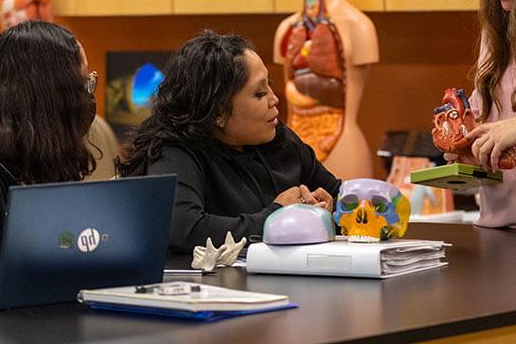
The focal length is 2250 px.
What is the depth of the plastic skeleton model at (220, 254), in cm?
392.1
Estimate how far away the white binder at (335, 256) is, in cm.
372.8
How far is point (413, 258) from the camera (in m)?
3.739
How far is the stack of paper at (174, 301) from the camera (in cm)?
325.2
